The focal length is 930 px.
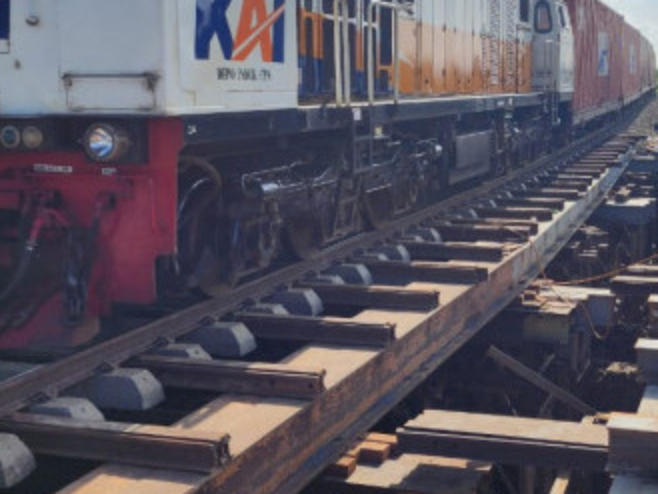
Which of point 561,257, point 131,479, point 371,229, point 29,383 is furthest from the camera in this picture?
point 561,257

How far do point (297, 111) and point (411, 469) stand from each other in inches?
120

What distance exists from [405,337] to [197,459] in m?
2.08

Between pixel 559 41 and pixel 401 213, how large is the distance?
8.33 metres

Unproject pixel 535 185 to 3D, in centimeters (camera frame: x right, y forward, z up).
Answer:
(306, 1362, 92)

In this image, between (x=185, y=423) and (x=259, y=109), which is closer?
(x=185, y=423)

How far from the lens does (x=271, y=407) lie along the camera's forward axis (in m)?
4.74

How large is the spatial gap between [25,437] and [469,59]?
29.2 feet

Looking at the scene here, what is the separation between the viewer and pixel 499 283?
7.61 m

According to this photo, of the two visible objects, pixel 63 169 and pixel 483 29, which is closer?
pixel 63 169

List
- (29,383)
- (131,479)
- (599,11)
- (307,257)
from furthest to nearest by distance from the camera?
1. (599,11)
2. (307,257)
3. (29,383)
4. (131,479)

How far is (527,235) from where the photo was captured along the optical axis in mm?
9059

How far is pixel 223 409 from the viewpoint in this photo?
15.7ft

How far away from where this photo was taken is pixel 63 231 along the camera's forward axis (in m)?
5.72

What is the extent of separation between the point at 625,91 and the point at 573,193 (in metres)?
21.1

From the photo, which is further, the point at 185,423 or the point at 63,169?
the point at 63,169

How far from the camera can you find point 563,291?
847 centimetres

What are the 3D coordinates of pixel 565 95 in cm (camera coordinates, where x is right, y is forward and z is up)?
(486, 1871, 313)

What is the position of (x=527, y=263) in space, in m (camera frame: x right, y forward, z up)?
(1.84, 8.55, -0.15)

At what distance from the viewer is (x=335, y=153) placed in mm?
8271

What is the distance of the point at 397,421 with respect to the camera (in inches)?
283

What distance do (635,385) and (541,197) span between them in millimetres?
4762

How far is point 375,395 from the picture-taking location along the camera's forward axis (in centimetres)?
549
